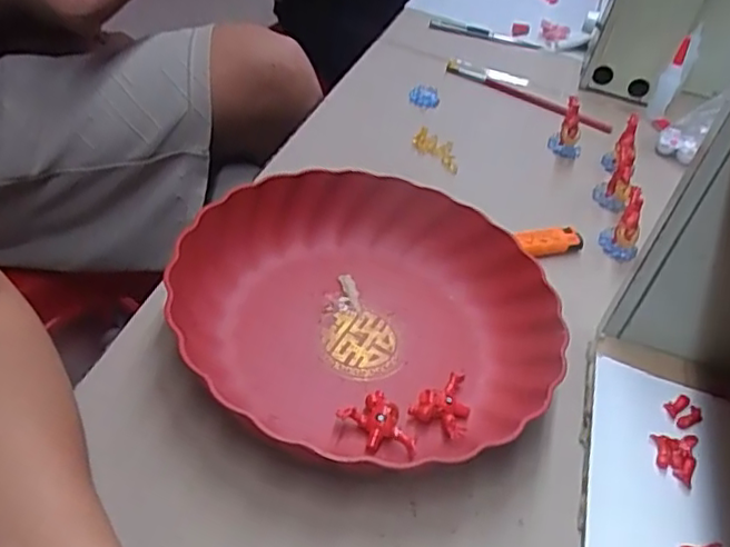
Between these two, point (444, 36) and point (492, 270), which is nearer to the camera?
point (492, 270)

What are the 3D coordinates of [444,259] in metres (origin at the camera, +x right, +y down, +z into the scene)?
(0.060, -0.011, 0.513)

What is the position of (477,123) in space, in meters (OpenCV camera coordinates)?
(0.127, -0.169, 0.762)

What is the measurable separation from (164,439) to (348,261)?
0.643ft

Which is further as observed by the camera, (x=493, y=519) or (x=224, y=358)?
(x=224, y=358)

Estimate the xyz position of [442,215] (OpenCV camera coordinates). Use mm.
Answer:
(60, -45, 522)

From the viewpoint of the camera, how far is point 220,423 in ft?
1.28

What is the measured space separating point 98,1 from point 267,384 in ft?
1.31

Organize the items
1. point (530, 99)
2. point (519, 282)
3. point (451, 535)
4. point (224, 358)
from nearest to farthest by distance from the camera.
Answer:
point (451, 535), point (224, 358), point (519, 282), point (530, 99)

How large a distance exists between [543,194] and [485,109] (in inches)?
5.10

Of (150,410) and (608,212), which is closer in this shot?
(150,410)

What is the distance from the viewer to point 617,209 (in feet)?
2.03

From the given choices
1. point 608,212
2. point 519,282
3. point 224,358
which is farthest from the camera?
point 608,212

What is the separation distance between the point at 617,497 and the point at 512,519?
0.06 metres

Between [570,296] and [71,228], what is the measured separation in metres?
0.53

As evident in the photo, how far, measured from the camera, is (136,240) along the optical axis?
0.74 meters

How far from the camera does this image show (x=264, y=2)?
63.84 inches

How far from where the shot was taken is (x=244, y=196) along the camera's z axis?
485mm

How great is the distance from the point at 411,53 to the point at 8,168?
1.599 feet

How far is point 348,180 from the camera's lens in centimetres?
52.6

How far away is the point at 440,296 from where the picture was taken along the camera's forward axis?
49.9 cm

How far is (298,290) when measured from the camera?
19.15 inches

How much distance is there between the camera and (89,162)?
0.67 m
